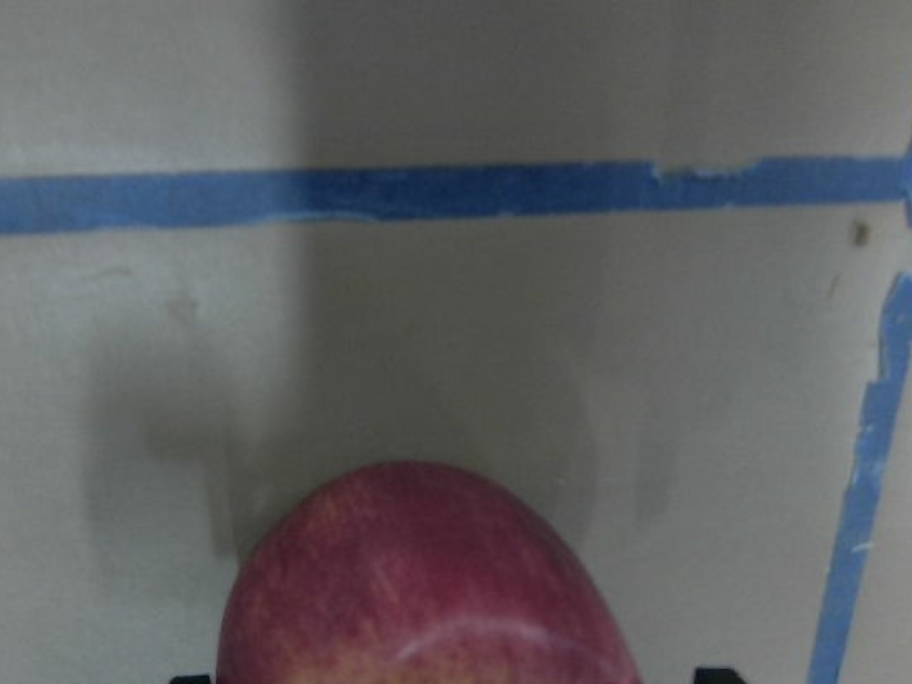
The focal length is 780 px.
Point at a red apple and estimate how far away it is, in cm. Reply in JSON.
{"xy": [423, 654], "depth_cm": 12.0}
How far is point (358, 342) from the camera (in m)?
0.156
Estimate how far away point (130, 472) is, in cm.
15.7
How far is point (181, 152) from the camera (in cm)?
13.9
